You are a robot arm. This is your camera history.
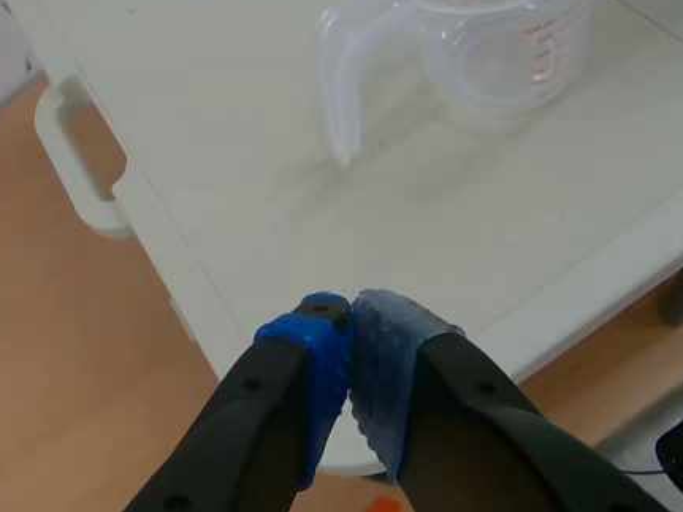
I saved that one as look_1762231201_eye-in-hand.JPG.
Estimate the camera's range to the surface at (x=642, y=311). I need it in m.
0.476
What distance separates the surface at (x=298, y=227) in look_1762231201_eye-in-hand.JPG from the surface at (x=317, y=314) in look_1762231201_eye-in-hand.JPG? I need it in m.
0.201
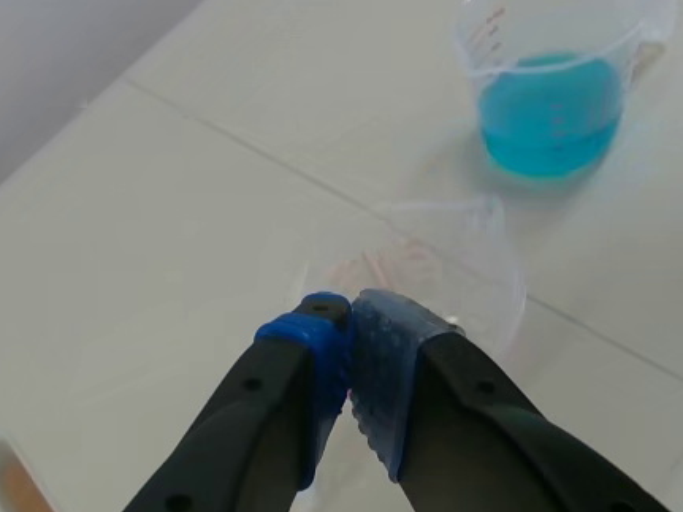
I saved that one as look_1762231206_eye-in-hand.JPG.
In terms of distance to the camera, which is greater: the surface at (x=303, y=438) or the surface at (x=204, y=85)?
surface at (x=204, y=85)
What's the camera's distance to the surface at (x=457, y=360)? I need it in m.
0.083
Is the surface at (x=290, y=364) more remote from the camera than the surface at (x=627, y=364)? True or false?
false
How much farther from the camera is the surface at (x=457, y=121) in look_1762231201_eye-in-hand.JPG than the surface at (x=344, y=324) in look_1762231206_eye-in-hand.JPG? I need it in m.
0.223
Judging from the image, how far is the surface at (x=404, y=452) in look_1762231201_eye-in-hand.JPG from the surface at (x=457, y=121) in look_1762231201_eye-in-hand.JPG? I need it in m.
0.242
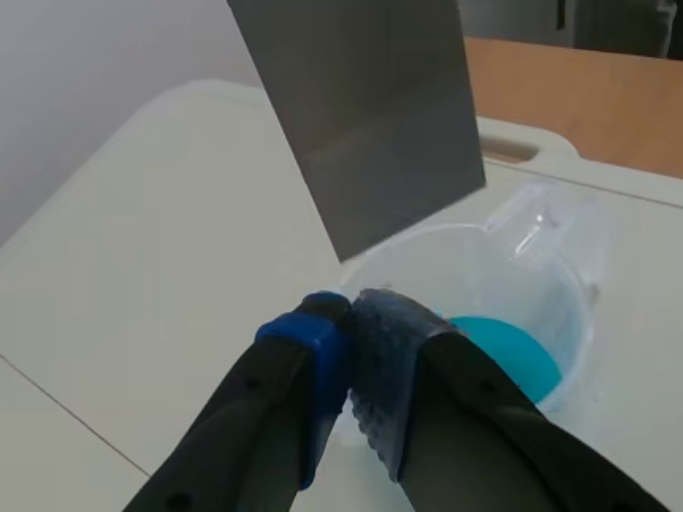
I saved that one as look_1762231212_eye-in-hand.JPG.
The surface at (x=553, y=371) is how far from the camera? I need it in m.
0.257
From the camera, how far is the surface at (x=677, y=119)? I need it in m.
0.667
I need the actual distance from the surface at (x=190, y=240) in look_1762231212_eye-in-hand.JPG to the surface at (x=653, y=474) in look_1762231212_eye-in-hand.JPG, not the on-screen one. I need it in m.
0.295
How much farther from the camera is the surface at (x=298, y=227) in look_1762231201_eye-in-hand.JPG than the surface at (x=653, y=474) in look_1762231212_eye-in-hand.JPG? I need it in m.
0.066
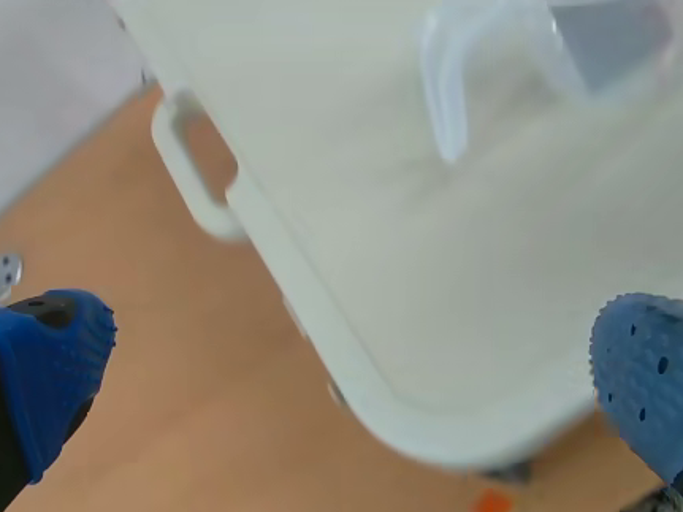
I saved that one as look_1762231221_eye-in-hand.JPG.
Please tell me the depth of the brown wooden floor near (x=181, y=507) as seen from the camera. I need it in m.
0.549
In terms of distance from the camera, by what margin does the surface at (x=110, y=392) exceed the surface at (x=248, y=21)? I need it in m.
0.188
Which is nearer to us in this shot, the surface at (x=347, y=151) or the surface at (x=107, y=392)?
surface at (x=347, y=151)
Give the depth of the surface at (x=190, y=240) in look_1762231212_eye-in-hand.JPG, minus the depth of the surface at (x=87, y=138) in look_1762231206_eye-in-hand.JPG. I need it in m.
-0.112
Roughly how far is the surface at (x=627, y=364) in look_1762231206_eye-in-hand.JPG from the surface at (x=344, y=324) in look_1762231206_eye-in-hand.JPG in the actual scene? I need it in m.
0.239
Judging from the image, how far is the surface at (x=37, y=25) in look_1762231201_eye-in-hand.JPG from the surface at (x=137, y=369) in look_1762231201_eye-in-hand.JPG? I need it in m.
0.294
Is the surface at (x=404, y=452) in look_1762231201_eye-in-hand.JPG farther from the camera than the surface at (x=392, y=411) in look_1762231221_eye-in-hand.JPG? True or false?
false
